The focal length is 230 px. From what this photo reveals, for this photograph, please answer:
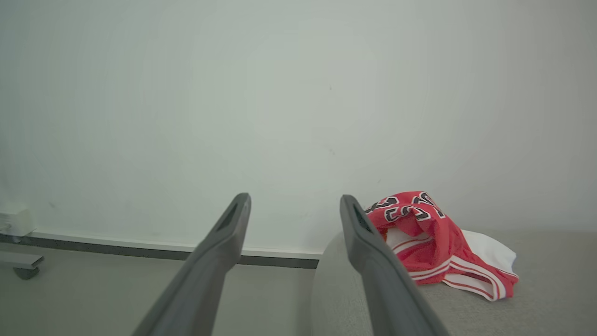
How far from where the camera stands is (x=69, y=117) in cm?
61.9

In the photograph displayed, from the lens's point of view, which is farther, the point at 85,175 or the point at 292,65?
the point at 85,175

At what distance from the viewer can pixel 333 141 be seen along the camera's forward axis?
2.098 feet

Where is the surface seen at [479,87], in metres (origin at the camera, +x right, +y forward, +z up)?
(0.470, 0.576, 0.254)

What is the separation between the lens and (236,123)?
62.5 centimetres

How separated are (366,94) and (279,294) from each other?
2.056ft

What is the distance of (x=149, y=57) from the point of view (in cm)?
56.3

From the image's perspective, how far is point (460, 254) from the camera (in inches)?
12.45

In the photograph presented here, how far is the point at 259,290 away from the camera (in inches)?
27.93

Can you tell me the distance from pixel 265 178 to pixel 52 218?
0.764m

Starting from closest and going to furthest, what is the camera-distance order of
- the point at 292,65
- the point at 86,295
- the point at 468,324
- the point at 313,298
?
1. the point at 468,324
2. the point at 313,298
3. the point at 292,65
4. the point at 86,295

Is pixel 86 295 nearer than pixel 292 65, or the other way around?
pixel 292 65

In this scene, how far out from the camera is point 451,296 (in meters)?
0.290

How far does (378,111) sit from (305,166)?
0.247 m

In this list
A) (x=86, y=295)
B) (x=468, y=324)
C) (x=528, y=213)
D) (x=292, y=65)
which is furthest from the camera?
(x=528, y=213)

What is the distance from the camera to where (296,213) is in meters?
0.731

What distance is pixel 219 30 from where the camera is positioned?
54.1 centimetres

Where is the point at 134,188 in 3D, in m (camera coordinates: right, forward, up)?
(-0.508, 0.703, -0.010)

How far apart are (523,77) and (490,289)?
60.4cm

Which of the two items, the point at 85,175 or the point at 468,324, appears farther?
the point at 85,175

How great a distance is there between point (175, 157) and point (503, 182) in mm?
985

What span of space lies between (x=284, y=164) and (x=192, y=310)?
61.6 centimetres

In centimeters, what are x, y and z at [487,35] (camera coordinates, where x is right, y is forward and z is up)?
(45.9, 52.9, 36.4)
